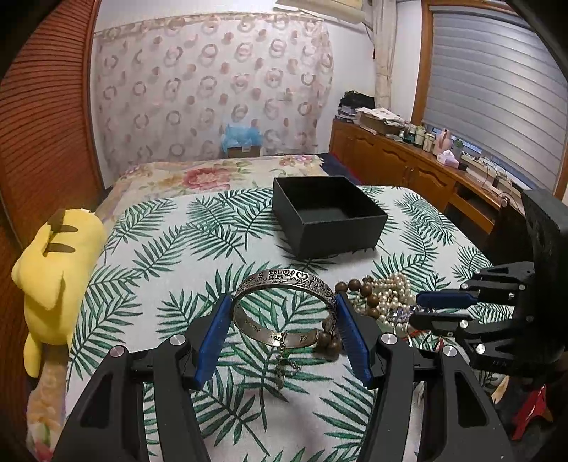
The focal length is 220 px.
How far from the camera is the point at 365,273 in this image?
26.5 cm

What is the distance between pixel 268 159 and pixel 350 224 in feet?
4.121

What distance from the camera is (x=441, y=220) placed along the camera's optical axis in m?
0.404

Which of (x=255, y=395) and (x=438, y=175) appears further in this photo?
(x=438, y=175)

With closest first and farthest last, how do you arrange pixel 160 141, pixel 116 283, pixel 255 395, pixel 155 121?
pixel 255 395
pixel 116 283
pixel 155 121
pixel 160 141

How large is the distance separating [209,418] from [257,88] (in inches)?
87.53

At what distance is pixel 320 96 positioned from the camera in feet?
6.061

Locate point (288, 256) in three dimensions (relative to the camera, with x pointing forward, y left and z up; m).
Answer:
(0.280, -0.006, -0.018)

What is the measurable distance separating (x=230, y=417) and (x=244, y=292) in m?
0.116

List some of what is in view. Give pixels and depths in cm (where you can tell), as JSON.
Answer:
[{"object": "grey blind", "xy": [497, 89]}, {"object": "wooden cabinet", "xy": [390, 160], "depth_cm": 150.0}, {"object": "bed", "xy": [220, 227], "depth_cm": 31.5}, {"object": "floral quilt", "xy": [200, 177], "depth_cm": 112.2}, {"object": "sheer curtain", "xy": [213, 81], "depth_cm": 149.9}]

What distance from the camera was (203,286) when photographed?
0.229 metres

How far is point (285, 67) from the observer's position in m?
1.587

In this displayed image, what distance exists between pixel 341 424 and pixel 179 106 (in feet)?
7.190

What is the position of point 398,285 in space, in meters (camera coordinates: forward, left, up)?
(0.228, -0.134, -0.051)

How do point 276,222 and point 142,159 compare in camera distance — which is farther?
point 142,159

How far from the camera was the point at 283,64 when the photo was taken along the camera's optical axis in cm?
156.3

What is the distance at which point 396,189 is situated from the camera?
49.2 cm

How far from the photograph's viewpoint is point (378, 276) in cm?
26.2
